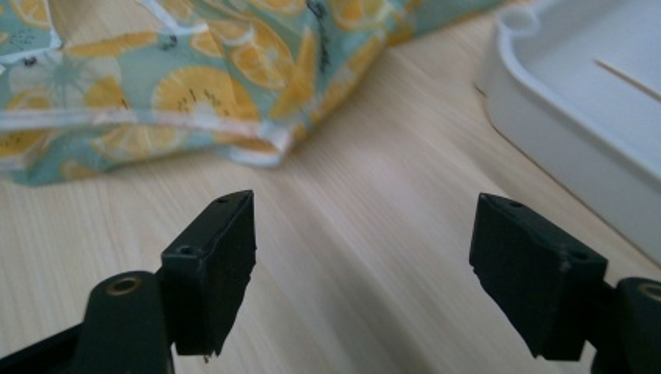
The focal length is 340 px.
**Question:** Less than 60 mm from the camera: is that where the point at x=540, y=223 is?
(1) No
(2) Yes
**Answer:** 1

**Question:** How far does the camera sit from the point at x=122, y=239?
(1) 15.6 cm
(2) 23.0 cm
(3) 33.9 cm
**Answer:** 1

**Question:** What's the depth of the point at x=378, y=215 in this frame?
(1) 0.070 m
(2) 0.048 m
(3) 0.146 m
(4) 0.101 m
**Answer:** 3

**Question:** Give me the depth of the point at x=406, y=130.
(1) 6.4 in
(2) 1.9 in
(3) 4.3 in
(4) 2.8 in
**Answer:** 1

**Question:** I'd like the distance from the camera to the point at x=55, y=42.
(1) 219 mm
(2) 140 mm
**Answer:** 1

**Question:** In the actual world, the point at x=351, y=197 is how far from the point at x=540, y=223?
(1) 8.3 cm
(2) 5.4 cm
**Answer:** 1

